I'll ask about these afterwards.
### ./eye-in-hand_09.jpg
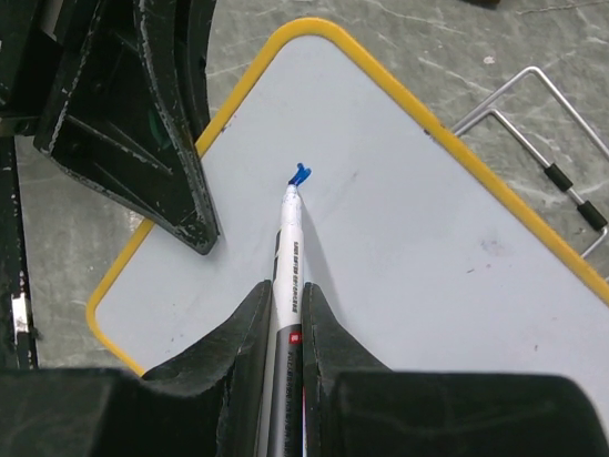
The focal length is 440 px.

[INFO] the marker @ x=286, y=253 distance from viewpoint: 0.14 m
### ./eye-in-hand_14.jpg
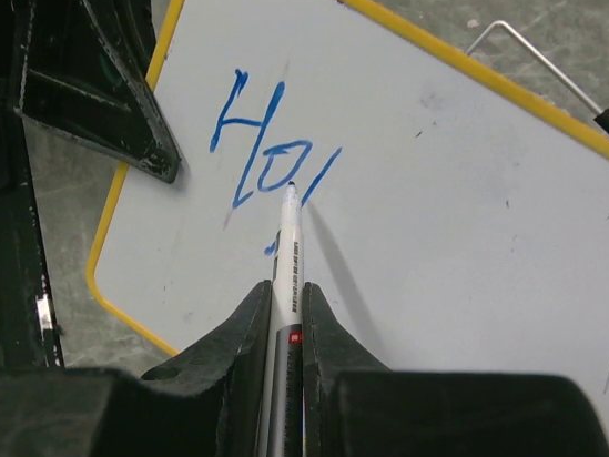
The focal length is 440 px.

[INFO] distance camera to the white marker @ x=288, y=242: 0.15 m
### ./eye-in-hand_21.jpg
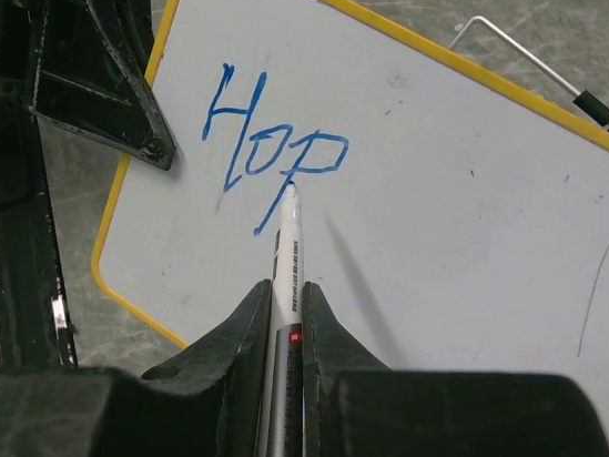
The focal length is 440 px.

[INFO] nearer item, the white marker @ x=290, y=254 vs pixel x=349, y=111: the white marker @ x=290, y=254
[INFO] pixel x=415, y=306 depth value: 0.20 m
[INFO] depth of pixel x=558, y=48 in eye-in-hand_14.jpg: 0.40 m
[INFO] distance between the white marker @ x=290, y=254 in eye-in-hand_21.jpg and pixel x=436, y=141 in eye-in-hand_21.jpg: 0.08 m
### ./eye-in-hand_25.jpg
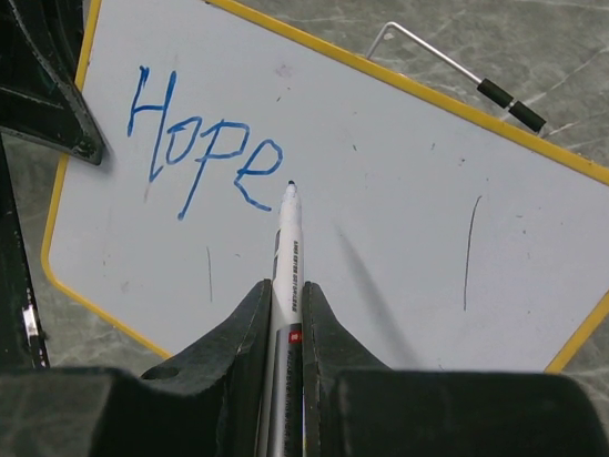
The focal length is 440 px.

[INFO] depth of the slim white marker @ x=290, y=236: 0.15 m
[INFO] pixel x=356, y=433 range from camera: 0.03 m
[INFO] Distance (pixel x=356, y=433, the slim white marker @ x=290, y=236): 0.12 m
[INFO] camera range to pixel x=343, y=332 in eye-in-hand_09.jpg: 0.10 m
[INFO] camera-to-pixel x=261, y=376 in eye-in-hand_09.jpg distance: 0.11 m
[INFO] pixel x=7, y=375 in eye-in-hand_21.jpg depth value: 0.03 m
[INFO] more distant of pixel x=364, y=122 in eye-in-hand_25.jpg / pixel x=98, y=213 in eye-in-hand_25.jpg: pixel x=98, y=213 in eye-in-hand_25.jpg
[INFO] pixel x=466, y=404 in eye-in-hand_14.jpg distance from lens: 0.03 m
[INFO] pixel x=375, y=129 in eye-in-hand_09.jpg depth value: 0.17 m
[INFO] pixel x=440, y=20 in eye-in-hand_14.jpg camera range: 0.41 m
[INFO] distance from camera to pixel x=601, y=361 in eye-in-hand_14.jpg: 0.17 m
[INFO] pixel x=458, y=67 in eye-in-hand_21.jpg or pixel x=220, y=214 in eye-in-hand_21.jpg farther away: pixel x=220, y=214 in eye-in-hand_21.jpg
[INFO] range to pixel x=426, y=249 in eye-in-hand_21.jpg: 0.19 m
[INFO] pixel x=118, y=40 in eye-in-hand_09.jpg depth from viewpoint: 0.17 m
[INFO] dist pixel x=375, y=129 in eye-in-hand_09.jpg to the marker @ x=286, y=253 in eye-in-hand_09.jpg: 0.06 m
